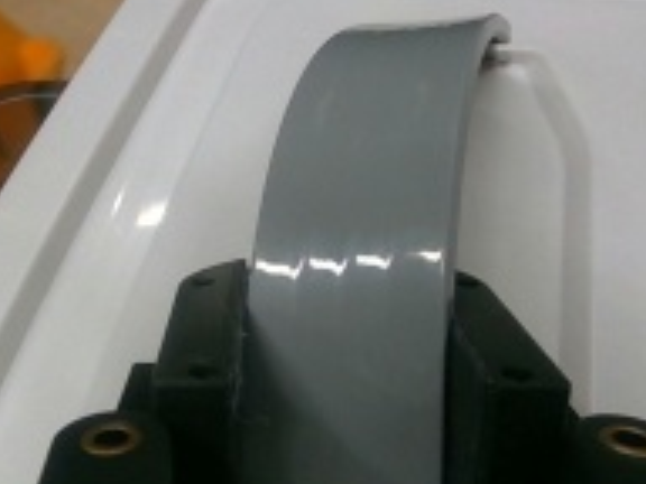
Prompt: Distance of pixel [85, 280] from the lens? Measure in mm.
Response: 124

Prompt: What's the depth of pixel [79, 297] in this frame? Measure in mm.
Response: 120

Prompt: Please tell me whether pixel [11, 384] or pixel [142, 210] is farther from the camera.
Response: pixel [142, 210]

Prompt: Which is the closer of the two, pixel [637, 65] or pixel [614, 213]?
Response: pixel [614, 213]

Prompt: Depth to pixel [536, 126], please. Measure in mm.
Response: 146

Prompt: Distance between pixel [11, 384] and pixel [85, 280] please
Measure in mm.
Response: 24

